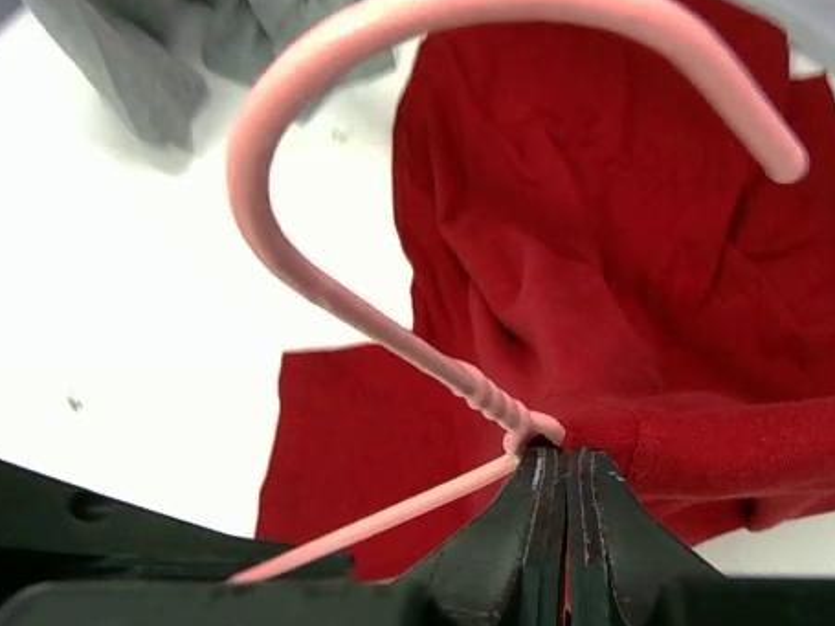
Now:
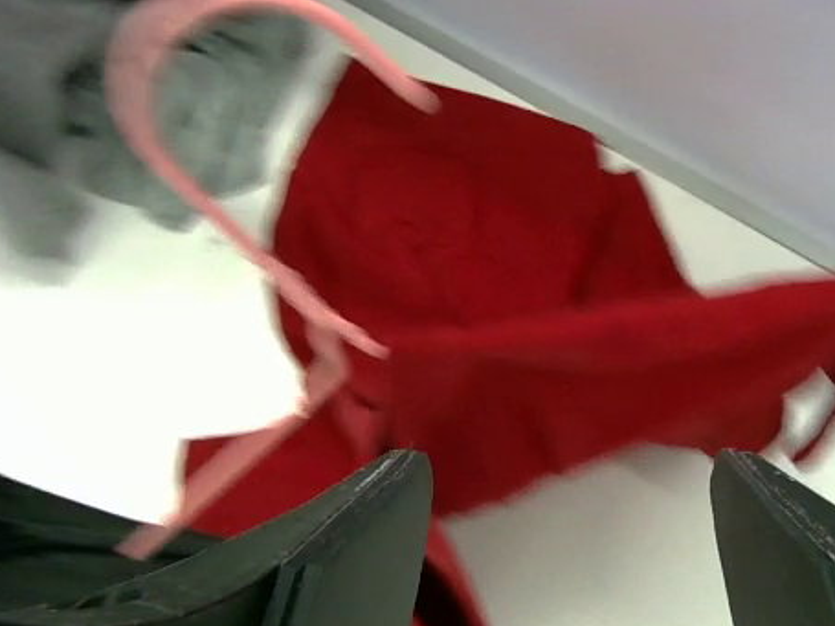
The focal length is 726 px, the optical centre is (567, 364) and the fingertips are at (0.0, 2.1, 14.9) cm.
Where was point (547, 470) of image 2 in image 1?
[742, 527]
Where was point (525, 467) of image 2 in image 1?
[724, 524]
